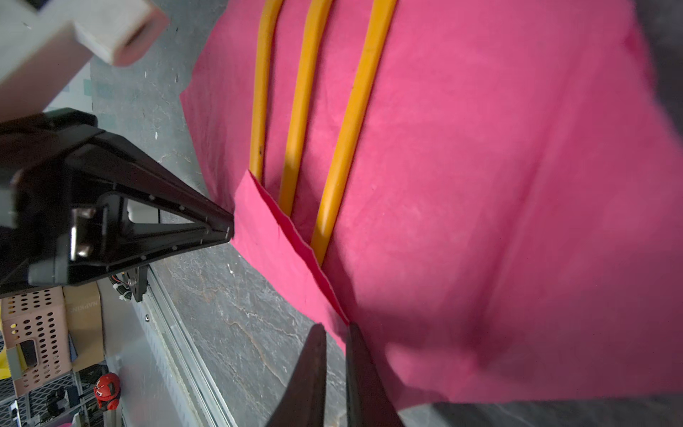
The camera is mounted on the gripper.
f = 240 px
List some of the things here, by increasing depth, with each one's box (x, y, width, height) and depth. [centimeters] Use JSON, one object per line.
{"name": "yellow stick", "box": [311, 0, 85, 264], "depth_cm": 8.5}
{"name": "yellow stick", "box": [279, 0, 53, 216], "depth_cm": 9.0}
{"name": "yellow stick", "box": [249, 0, 34, 182], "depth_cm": 12.0}
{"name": "red round object", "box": [94, 373, 27, 38], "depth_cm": 51.0}

